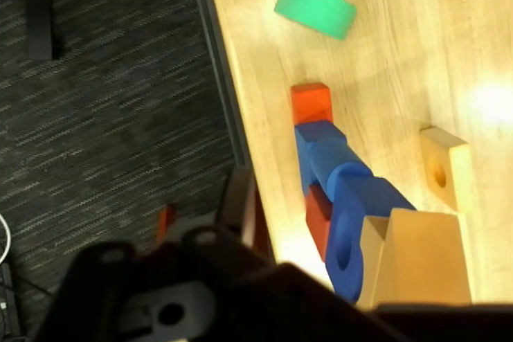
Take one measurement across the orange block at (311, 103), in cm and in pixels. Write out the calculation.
Actual size ~ 4.0 cm
Opposite edges: (292, 105), (331, 102)
Size in pixels = sqrt((331 - 292)**2 + (105 - 102)**2) = 39 px
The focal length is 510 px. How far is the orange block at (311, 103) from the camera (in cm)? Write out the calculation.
Distance = focal length * actual size / size in pixels = 510 * 4.0 / 39 = 52.3 cm
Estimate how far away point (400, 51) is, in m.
0.564
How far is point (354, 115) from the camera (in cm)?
57.0
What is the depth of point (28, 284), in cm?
150.3
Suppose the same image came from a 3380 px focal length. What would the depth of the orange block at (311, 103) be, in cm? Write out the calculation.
Distance = focal length * actual size / size in pixels = 3380 * 4.0 / 39 = 346.7 cm
